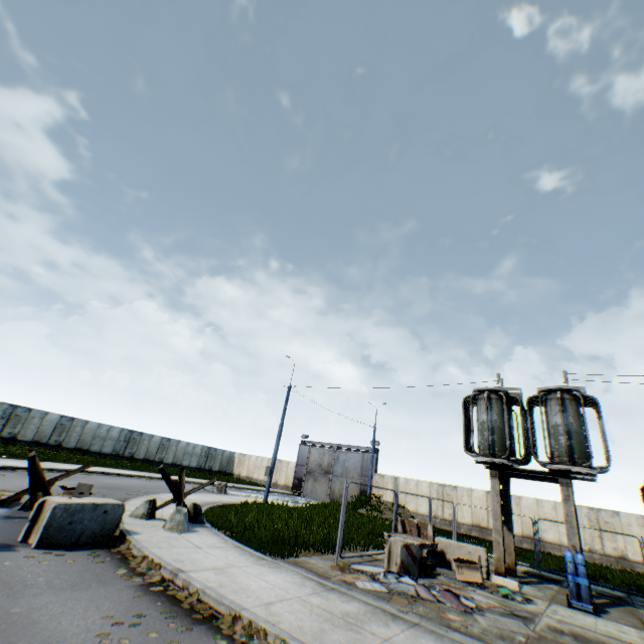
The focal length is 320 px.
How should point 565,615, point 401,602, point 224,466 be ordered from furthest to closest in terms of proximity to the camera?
1. point 224,466
2. point 565,615
3. point 401,602

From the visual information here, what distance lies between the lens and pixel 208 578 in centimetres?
625

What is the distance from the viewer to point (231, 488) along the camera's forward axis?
30.9 metres

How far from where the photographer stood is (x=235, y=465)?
153ft

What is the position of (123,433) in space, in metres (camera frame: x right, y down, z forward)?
(-22.55, 12.61, 36.53)

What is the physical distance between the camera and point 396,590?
306 inches

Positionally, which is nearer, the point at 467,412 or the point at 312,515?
the point at 467,412

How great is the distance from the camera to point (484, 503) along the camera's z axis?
27719 mm

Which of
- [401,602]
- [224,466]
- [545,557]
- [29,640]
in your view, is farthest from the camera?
[224,466]

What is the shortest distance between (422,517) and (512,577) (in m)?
20.0

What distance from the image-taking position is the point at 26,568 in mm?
5703

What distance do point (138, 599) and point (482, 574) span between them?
996cm

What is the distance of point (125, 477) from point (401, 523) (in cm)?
2064

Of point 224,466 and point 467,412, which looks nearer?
point 467,412

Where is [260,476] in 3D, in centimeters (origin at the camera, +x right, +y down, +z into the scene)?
(-832, 2076, 4328)

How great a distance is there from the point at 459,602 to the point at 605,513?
79.7 ft

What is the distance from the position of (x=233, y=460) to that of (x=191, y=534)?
1642 inches

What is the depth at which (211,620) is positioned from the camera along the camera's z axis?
5.09m

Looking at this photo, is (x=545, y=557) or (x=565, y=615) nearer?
(x=565, y=615)

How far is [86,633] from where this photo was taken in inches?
163

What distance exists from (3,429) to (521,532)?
4517cm

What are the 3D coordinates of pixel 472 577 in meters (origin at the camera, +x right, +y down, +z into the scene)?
(4.61, 7.82, 9.87)

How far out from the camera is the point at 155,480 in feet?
81.8
